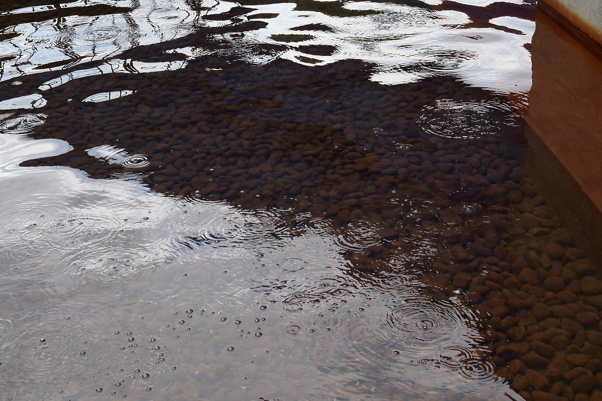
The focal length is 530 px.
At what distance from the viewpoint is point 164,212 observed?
227 centimetres

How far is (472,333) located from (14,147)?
2378mm

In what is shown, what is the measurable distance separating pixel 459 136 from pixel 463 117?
20 cm

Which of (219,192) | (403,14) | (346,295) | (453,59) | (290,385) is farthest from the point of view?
(403,14)

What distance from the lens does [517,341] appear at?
1.68m

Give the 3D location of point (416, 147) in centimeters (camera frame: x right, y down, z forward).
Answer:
(56, -26, 259)

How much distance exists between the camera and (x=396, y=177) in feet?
7.93

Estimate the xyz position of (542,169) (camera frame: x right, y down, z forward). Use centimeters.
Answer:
(109, -14, 241)

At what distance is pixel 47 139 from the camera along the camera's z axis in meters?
2.79

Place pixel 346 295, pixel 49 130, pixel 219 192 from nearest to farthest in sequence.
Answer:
pixel 346 295
pixel 219 192
pixel 49 130

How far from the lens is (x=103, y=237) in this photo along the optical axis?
2.15m

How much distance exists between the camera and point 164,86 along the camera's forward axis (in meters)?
3.23

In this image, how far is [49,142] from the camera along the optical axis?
9.06ft

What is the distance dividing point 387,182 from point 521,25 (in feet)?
7.48

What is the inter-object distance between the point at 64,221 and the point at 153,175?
448 mm

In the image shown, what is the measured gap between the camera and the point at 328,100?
3.00 m

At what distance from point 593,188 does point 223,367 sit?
1701mm

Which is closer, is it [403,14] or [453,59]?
[453,59]

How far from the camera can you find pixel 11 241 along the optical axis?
85.1 inches

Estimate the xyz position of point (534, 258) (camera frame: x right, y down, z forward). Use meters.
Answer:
(0.87, 0.22, 1.98)

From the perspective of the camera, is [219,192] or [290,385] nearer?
[290,385]

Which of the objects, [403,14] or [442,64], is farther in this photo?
[403,14]

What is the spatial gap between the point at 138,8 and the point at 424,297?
3677 millimetres
